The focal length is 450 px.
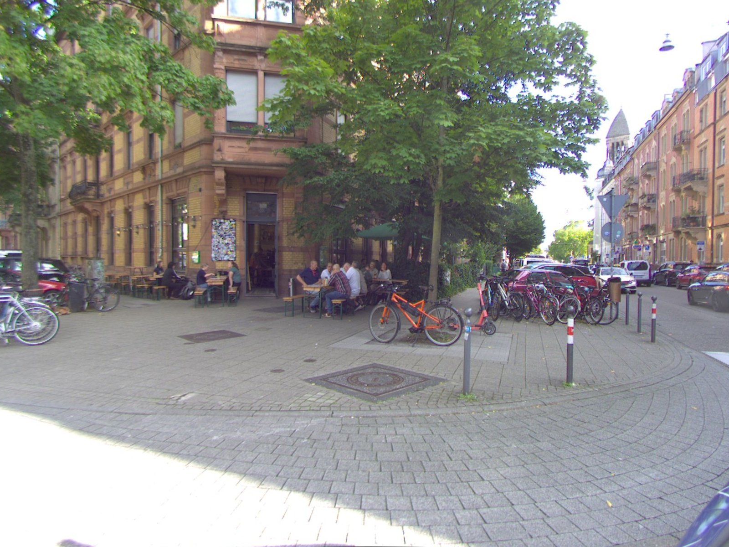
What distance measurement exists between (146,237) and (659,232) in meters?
50.9

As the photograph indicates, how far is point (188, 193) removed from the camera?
54.1 feet

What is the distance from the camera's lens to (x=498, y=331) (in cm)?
968

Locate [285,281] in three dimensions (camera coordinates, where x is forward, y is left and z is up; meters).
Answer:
(16.08, 2.80, -0.29)

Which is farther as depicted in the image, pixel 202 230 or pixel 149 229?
pixel 149 229

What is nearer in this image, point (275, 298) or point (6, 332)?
point (6, 332)

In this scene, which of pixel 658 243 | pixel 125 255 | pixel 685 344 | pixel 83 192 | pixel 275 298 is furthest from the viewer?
pixel 658 243

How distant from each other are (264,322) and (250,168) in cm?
647

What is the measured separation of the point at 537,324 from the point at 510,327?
3.26 feet

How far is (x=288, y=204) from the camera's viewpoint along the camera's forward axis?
1615 cm

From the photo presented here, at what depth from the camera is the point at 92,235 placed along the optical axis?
25.6 meters

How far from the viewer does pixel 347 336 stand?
8626mm

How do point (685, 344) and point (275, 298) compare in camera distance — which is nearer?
point (685, 344)

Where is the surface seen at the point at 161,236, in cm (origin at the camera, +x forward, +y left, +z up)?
(1830, 817, 145)

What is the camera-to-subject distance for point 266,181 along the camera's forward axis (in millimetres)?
15895

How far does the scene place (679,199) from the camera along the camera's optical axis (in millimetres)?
42704

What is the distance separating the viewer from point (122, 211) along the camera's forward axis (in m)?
21.8

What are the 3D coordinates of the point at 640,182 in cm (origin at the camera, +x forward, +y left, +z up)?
(5782, -3561, 1131)

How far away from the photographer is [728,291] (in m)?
15.2

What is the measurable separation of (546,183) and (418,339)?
8.69 meters

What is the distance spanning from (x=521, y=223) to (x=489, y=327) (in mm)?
63936

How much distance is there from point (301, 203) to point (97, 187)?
17.8 m

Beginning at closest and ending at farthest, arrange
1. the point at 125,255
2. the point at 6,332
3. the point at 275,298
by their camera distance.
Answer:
the point at 6,332, the point at 275,298, the point at 125,255
